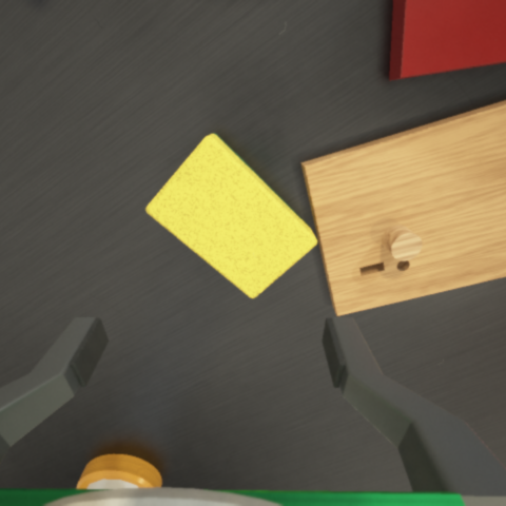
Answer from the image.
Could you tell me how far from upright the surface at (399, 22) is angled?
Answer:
~1°
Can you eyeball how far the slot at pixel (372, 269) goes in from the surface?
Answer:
~0.011 m
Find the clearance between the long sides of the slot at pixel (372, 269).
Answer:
~0.007 m
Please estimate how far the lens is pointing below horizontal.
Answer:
~65°
